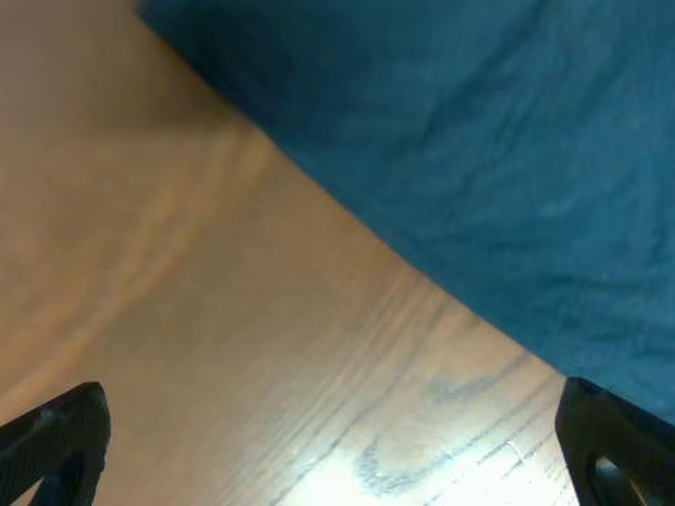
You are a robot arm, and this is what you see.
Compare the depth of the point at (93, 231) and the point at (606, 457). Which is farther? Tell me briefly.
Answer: The point at (93, 231), by depth.
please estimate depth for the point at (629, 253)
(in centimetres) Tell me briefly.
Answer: Close to 28.9 cm.
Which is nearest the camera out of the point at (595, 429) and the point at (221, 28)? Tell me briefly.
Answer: The point at (595, 429) is closest.
